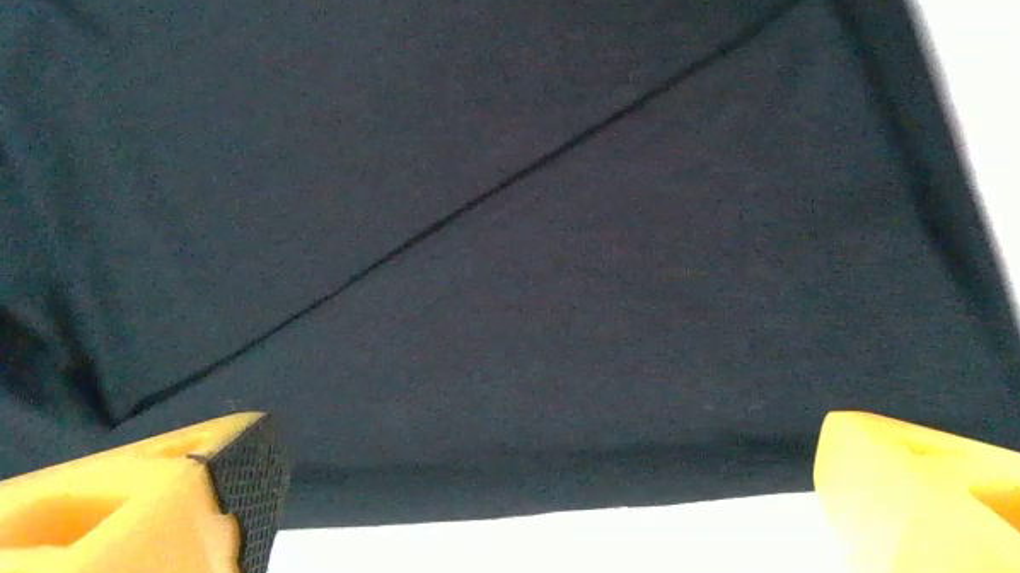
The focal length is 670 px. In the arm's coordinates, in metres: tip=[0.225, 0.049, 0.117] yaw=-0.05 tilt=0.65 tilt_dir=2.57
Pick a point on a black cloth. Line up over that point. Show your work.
Black cloth: pixel (480, 127)
Where the gripper would land: (763, 274)
Offset right in the picture ≈ -0.095 m
Offset up in the picture ≈ 0.038 m
Picture right, in the arm's axes = (cos(yaw), sin(yaw)) = (cos(-0.05), sin(-0.05)) = (0.999, -0.050)
Picture up, in the arm's axes = (-sin(yaw), cos(yaw)) = (0.050, 0.999)
Move = offset right · picture right + offset up · picture up = -0.095 · (0.999, -0.050) + 0.038 · (0.050, 0.999) = (-0.093, 0.043) m
New position = tip + move = (0.225, 0.049) + (-0.093, 0.043) = (0.132, 0.092) m
Length of the move = √((-0.093)² + 0.043²) = 0.102 m
Lined up to begin with (within 0.02 m)? 0.102 ≥ 0.02, so no
